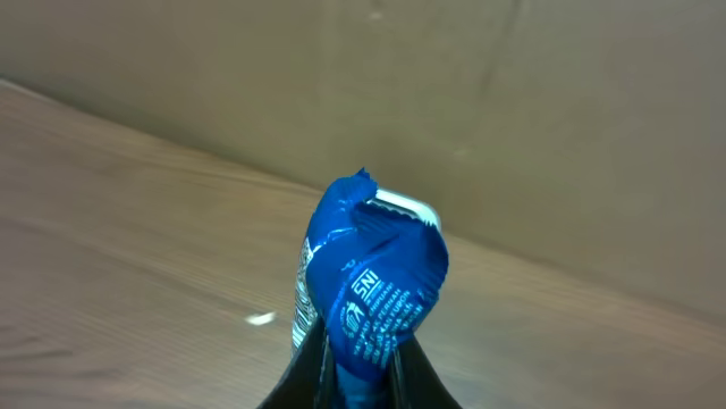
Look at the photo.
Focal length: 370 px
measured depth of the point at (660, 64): 247 millimeters
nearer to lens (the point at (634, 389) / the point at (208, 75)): the point at (634, 389)
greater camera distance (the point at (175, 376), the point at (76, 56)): the point at (76, 56)
